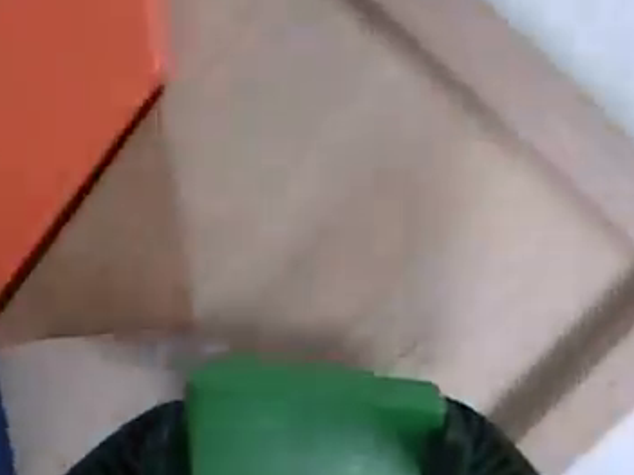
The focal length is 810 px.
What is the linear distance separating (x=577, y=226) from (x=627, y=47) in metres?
0.027

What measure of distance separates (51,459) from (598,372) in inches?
3.65

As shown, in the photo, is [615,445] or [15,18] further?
[615,445]

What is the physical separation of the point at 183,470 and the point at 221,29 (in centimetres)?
6.4

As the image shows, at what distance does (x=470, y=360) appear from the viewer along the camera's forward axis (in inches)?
5.20

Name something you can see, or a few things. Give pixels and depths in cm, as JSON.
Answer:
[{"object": "square tray", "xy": [504, 69], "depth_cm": 12.0}]

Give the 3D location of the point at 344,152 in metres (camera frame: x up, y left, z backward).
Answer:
(0.013, -0.004, -0.124)

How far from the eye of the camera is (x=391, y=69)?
0.399 feet

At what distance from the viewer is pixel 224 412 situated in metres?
0.117

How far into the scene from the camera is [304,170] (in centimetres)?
12.4

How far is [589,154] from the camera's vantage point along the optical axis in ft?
0.404

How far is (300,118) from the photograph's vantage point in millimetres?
123

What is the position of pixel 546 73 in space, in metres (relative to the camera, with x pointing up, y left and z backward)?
(0.023, -0.033, -0.120)

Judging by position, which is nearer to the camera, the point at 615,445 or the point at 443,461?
the point at 443,461

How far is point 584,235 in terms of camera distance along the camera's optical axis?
128 millimetres

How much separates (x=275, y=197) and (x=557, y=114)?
0.043m

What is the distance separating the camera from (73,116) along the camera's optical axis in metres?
0.119
